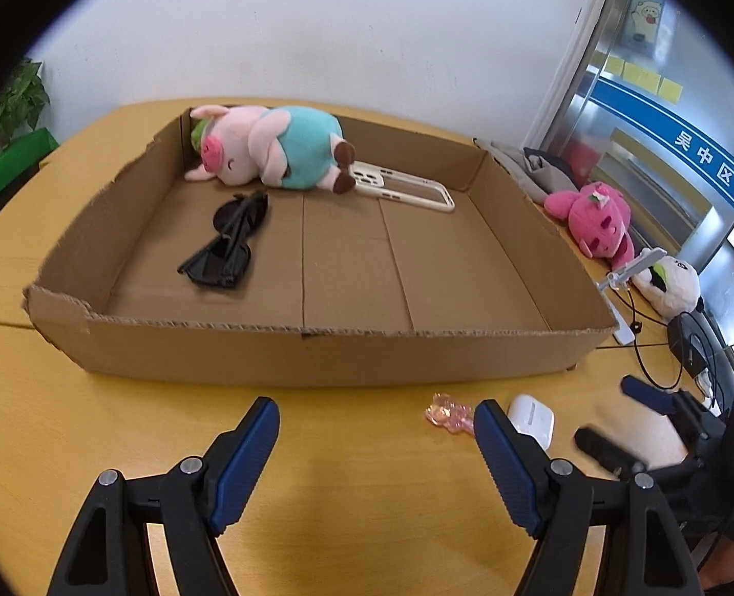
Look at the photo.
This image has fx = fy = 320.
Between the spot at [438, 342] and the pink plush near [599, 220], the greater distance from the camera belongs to the pink plush near [599, 220].
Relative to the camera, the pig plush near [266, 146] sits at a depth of 287 millimeters.
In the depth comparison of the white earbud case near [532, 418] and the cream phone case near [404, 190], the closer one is the white earbud case.
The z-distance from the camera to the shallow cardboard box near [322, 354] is 151 millimeters.
